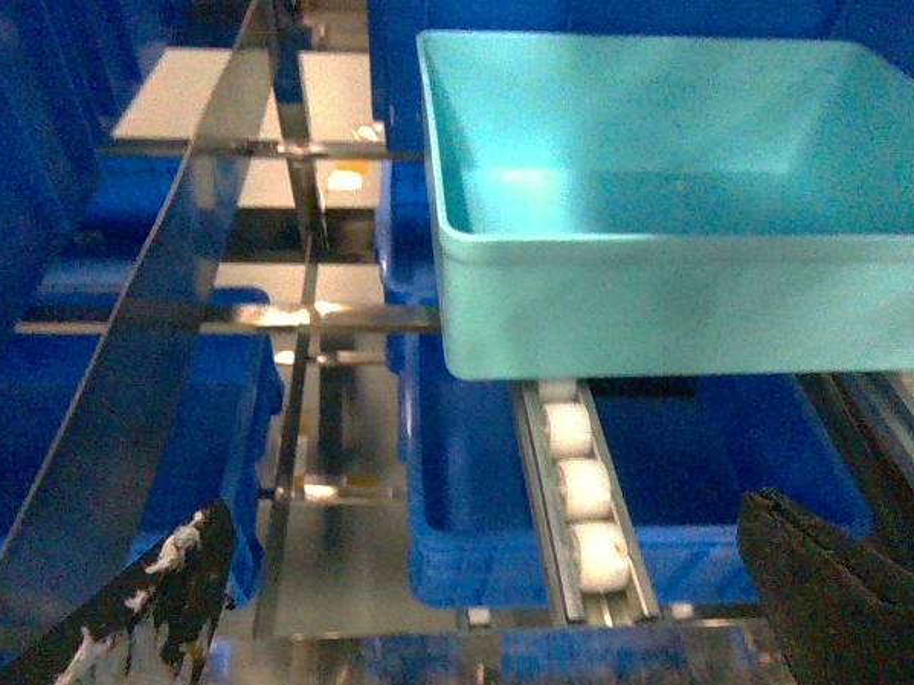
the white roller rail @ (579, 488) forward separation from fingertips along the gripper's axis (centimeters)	15.2
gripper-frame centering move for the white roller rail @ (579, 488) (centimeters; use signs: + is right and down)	(+5.9, +12.5)
